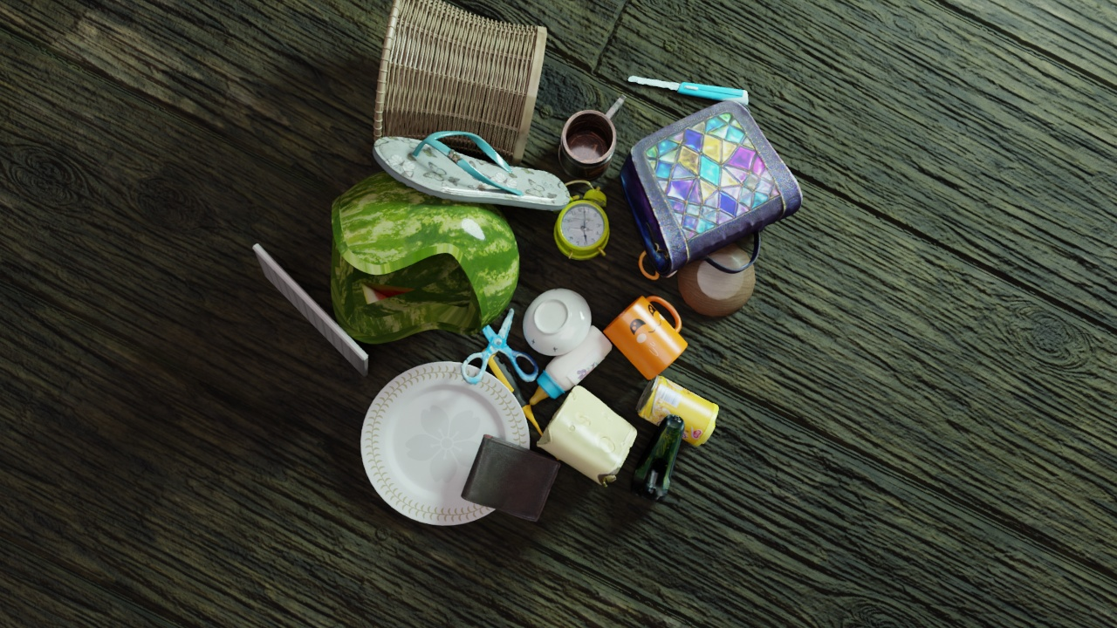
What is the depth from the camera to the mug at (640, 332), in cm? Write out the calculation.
Edges: (626, 308), (675, 360)
Actual size across the line of sight ≈ 10.4 cm
Size in the image = √((675 − 626)² + (360 − 308)²) = 71 px
Focal length ≈ 800 px
Distance from the camera = focal length × actual size ÷ size in the image = 800 × 10.4 ÷ 71 = 117.2 cm
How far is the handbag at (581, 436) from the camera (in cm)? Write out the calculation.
Edges: (554, 413), (626, 457)
Actual size across the line of sight ≈ 11.8 cm
Size in the image = √((626 − 554)² + (457 − 413)²) = 84 px
Distance from the camera = focal length × actual size ÷ size in the image = 800 × 11.8 ÷ 84 = 112.4 cm
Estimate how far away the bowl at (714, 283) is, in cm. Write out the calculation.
Edges: (684, 301), (754, 268)
Actual size across the line of sight ≈ 11.4 cm
Size in the image = √((754 − 684)² + (301 − 268)²) = 77 px
Distance from the camera = focal length × actual size ÷ size in the image = 800 × 11.4 ÷ 77 = 118.4 cm
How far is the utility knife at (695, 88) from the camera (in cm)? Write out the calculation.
Edges: (627, 78), (749, 98)
Actual size across the line of sight ≈ 18.4 cm
Size in the image = √((749 − 627)² + (98 − 78)²) = 124 px
Distance from the camera = focal length × actual size ÷ size in the image = 800 × 18.4 ÷ 124 = 118.7 cm
